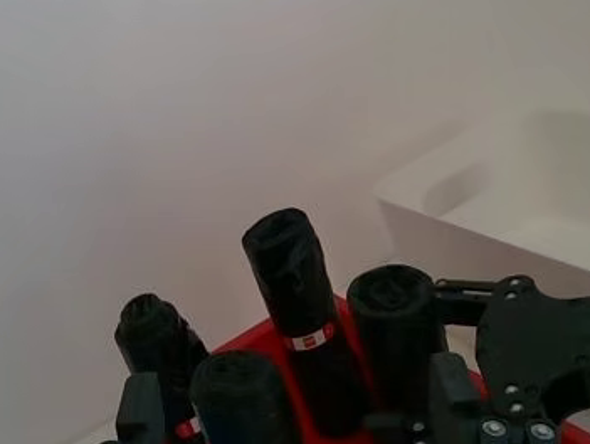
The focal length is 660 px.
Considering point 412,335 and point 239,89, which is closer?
point 412,335

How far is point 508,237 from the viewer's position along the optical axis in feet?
2.06

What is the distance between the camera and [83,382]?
525mm

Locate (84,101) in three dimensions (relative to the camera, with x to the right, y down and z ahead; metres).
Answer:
(-0.154, -0.088, 0.475)

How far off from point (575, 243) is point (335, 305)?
277 millimetres

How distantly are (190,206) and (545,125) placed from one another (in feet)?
1.05

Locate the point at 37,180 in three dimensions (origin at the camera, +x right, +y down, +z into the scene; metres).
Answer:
(-0.186, -0.030, 0.471)

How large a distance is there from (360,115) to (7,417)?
0.38 meters

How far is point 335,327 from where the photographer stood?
1.407 ft

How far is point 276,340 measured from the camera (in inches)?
19.18

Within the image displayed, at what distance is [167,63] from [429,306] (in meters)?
0.30

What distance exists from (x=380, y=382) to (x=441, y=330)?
0.124 ft

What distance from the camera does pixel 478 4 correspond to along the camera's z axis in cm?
64.7

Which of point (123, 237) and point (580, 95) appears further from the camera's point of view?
point (580, 95)

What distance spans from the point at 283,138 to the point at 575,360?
34.9cm

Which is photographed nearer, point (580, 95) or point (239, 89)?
point (239, 89)

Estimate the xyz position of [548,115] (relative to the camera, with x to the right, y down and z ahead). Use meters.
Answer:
(0.221, -0.094, 0.580)

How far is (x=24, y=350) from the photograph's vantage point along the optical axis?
0.49 metres

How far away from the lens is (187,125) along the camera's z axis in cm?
52.1

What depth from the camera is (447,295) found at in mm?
327

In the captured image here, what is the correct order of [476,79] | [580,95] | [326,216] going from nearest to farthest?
[326,216]
[476,79]
[580,95]

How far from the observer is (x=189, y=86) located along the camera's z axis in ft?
1.69

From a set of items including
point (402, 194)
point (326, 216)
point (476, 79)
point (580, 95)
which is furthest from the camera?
point (580, 95)
